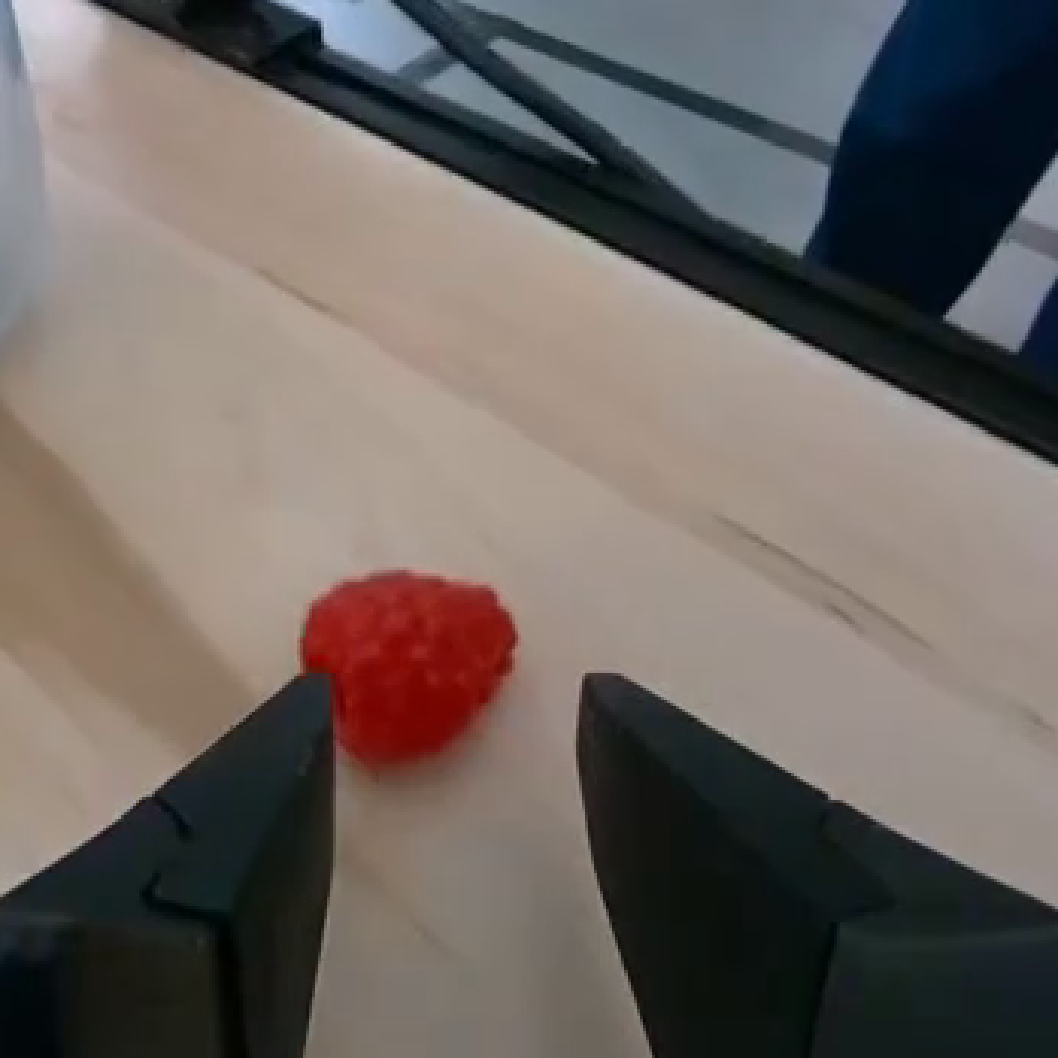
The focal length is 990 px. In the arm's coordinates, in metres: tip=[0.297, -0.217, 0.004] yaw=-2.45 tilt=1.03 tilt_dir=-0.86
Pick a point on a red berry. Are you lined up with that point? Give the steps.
Red berry: pixel (410, 635)
Going straight down, the gripper lands at: (469, 806)
Error right in the image ≈ -0.008 m
Error up in the image ≈ 0.014 m
Image right, in the arm's axes = (cos(yaw), sin(yaw)) = (cos(-2.45), sin(-2.45)) = (-0.770, -0.638)
Image up, in the arm's axes = (-sin(yaw), cos(yaw)) = (0.638, -0.770)
Move = error right · image right + error up · image up = -0.008 · (-0.770, -0.638) + 0.014 · (0.638, -0.770) = (0.015, -0.006) m
New position = tip + move = (0.297, -0.217) + (0.015, -0.006) = (0.312, -0.223) m
Length of the move = √(0.015² + (-0.006)²) = 0.016 m
Lined up (within 0.02 m)? 0.016 < 0.02, so yes
